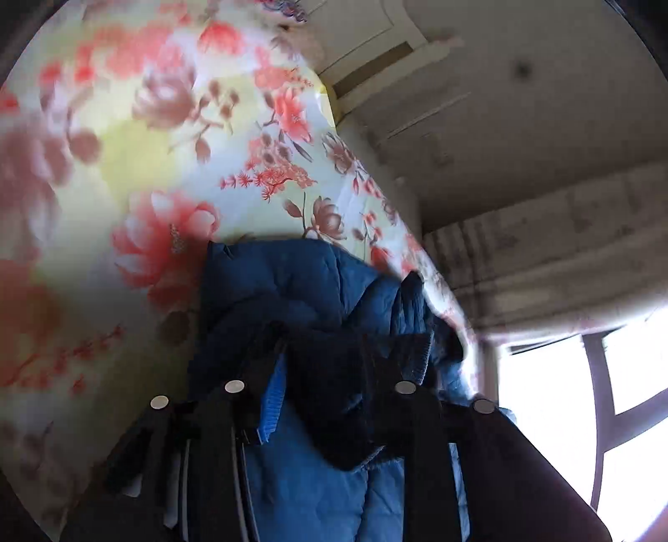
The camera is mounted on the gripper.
**If I'm looking through this camera, how far away is the spot at 159,199?
[a] 4.8 cm
[b] 2.9 cm
[c] 7.7 cm
[d] 12.6 cm**
[d] 12.6 cm

**Depth to the spot at 290,230, please.
[a] 227.5 cm
[b] 47.8 cm
[c] 104.3 cm
[d] 21.9 cm**
[d] 21.9 cm

**Camera distance of the spot at 320,223?
[a] 25.4 cm
[b] 53.5 cm
[c] 112.7 cm
[d] 237.7 cm**
[a] 25.4 cm

**Camera distance of the spot at 418,462?
[a] 4.8 cm
[b] 2.4 cm**
[a] 4.8 cm

